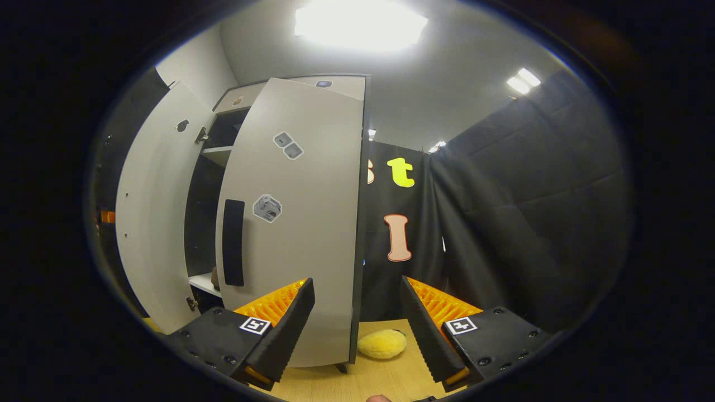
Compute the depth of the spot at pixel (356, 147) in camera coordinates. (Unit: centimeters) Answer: The depth is 36.5 centimeters.
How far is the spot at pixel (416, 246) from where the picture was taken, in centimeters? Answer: Around 106.1 centimeters.
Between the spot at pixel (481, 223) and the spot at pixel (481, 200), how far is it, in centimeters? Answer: That's roughly 13.9 centimeters.
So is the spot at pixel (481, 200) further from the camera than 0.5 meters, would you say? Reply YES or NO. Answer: YES
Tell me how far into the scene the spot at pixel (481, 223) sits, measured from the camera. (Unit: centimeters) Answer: It's about 74.0 centimeters away.
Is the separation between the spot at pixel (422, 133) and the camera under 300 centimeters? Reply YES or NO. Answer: YES
